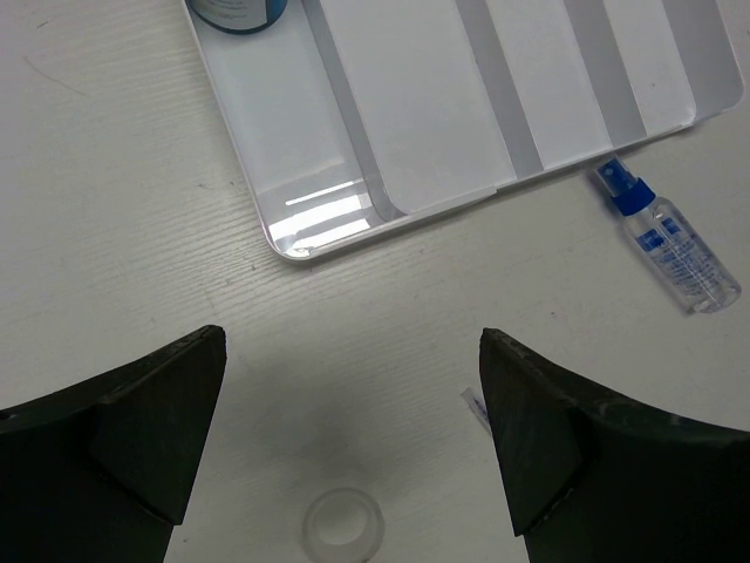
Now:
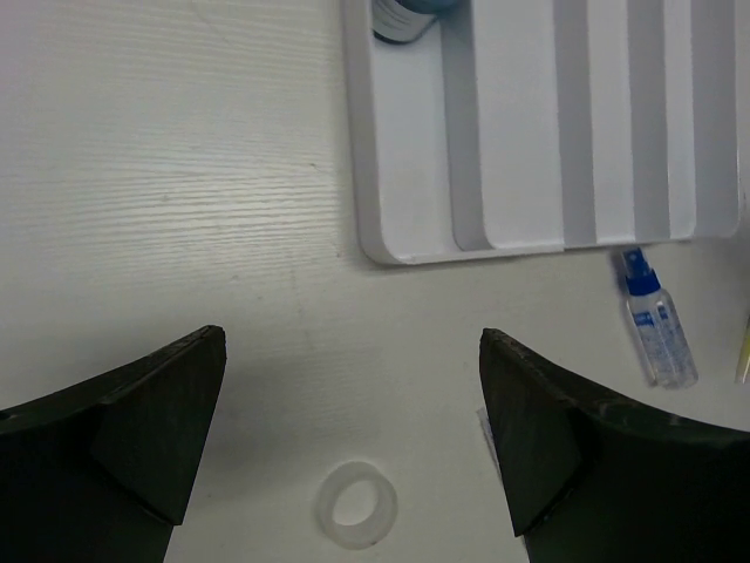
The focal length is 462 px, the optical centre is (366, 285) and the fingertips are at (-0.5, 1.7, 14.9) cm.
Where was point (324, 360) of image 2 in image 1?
[266, 379]
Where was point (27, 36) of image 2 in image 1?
out of view
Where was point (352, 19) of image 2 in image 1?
[188, 24]
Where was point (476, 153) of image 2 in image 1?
[358, 114]
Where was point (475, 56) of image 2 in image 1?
[322, 7]
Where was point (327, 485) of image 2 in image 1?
[309, 509]
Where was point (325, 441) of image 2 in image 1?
[294, 466]
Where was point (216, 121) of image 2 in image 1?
[91, 174]
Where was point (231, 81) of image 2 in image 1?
[96, 130]
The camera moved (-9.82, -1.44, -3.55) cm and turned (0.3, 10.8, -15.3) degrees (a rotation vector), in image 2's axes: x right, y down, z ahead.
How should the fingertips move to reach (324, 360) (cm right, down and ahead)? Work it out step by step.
Match in image 1: (266, 379)
Lens distortion: small
With the camera's turn undone = (266, 379) rotated by (-0.3, -10.8, 15.3) degrees = (147, 344)
Parallax in x = 147 - 324 = -177 px
Pixels from centre = 147 - 366 = -219 px
Depth = (focal length * move right - pixels from centre * move ahead) / parallax = (462 * (-9.82) - (-219) * (-3.55)) / (-177) = (-4536.84 - 777.45) / (-177) = -5314.29 / (-177) = 30.0 cm
Right of the camera = (x - centre x) * depth / focal length = (324 - 366) * 30.0 / 462 = -2.7 cm
Down from the camera = (y - centre y) * depth / focal length = (360 - 285) * 30.0 / 462 = 4.9 cm
Offset = (right, down, depth) - fingertips = (-2.7, 4.9, 30.0) - (-0.5, 1.7, 14.9) = (-2.2, 3.2, 15.1) cm
Between the fingers? no
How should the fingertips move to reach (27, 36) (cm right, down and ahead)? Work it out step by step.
Match in image 1: out of view, so can't triangulate
Depth: about 24.0 cm
Right of the camera: about -17.8 cm
Down from the camera: about -13.1 cm
Offset = (right, down, depth) - fingertips = (-17.8, -13.1, 24.0) - (-0.5, 1.7, 14.9) = (-17.3, -14.8, 9.1) cm
Between the fingers? no
